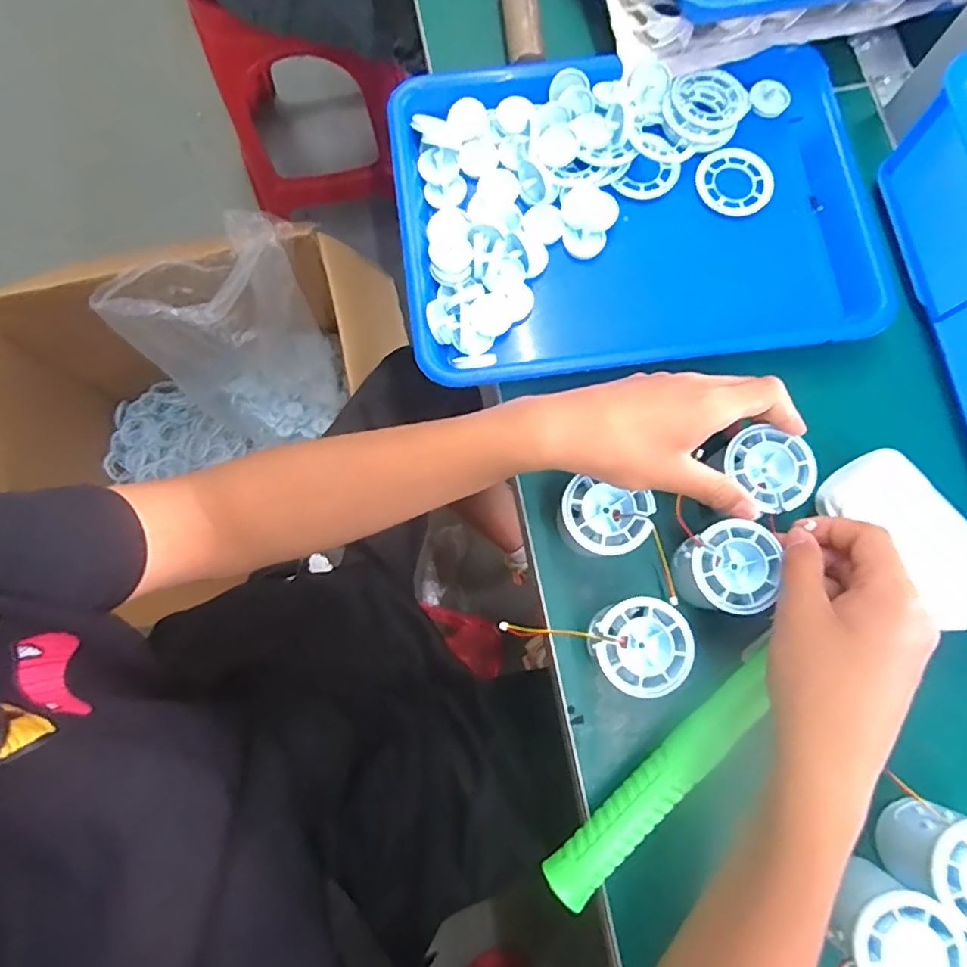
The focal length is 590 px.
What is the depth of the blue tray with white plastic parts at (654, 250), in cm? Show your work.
Opposite edges: (400, 238), (863, 180)
Real size ≈ 34.9 cm
Apparent size = √((863 − 400)² + (238 − 180)²) = 467 px
Distance = focal length × real size / apparent size = 590 × 34.9 / 467 = 44.1 cm
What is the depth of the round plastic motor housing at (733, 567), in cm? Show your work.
Opposite edges: (671, 565), (781, 565)
Real size ≈ 7.0 cm
Apparent size = 781 − 671 = 110 px
Distance = focal length × real size / apparent size = 590 × 7.0 / 110 = 37.5 cm
